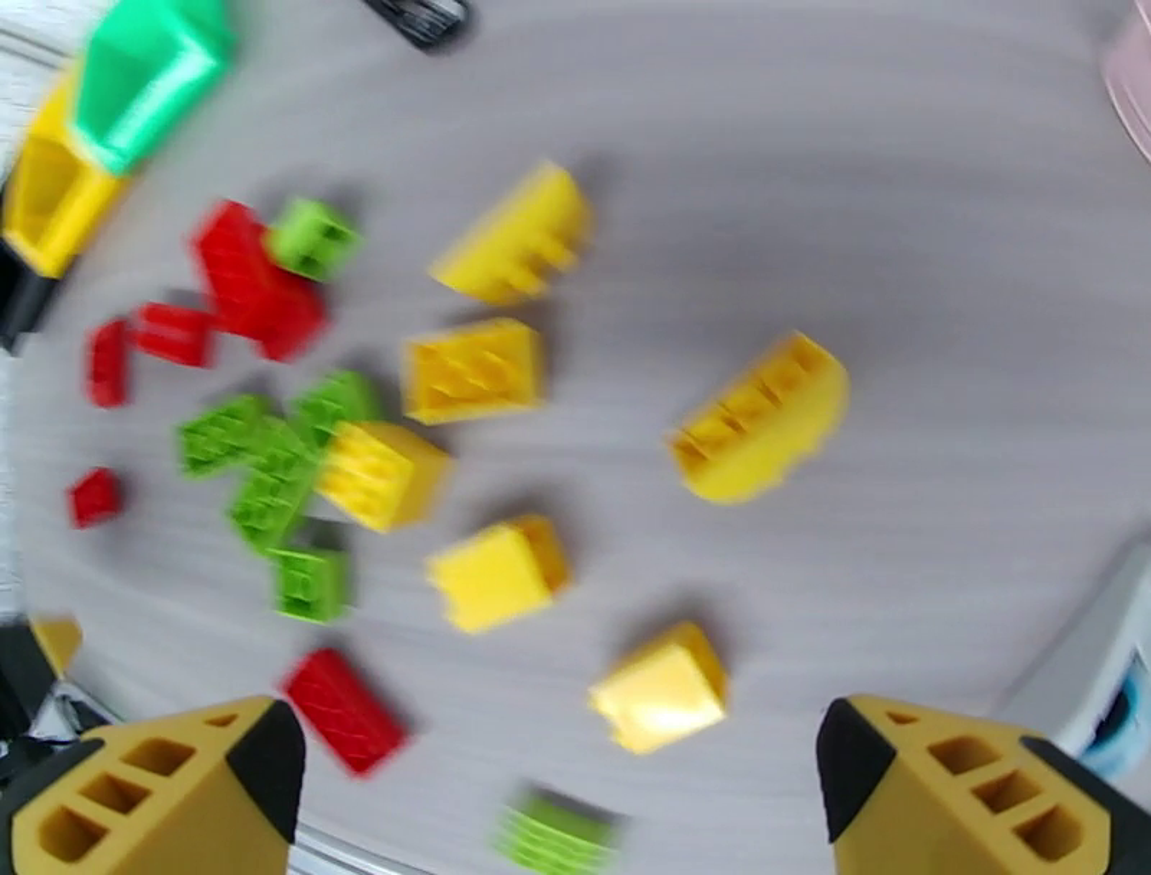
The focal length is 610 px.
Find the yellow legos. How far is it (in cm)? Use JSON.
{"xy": [498, 573], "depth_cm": 21.6}
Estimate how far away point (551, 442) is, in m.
0.243
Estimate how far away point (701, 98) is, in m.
0.223
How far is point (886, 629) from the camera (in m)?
0.205
